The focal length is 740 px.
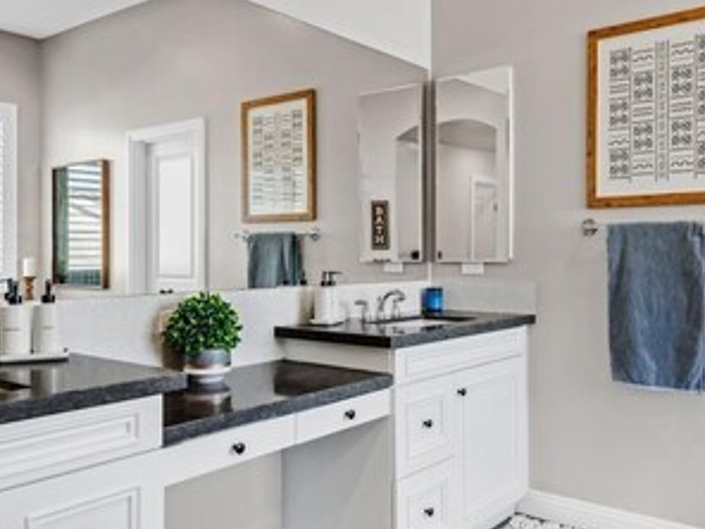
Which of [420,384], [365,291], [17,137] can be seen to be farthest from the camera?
[365,291]

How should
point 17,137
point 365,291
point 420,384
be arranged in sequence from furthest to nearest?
point 365,291 → point 420,384 → point 17,137

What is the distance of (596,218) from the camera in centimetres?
301

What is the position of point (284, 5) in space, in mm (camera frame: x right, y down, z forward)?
(-249, -960, 2754)

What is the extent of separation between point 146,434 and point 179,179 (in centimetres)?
99

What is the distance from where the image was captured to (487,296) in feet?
11.0

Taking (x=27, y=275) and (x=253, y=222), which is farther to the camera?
(x=253, y=222)

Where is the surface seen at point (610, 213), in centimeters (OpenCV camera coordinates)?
(105, -21, 297)

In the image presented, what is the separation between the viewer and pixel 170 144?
7.94ft

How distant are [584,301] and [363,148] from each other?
3.71 feet

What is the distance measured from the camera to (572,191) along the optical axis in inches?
121

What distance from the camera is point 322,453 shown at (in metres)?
2.68

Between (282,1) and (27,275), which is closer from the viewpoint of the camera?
(27,275)

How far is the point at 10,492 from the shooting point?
1.47m

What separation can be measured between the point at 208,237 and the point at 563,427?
1.70 metres

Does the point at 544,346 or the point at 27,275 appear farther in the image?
the point at 544,346

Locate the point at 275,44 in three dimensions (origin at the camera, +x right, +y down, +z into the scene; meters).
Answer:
(-0.28, -0.82, 2.75)

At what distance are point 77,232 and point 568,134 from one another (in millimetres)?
1988

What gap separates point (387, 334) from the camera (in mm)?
2569

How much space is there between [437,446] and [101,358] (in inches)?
48.3

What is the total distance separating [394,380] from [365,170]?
106cm

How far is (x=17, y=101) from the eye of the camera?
1986 millimetres

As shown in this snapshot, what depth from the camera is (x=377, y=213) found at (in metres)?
3.25
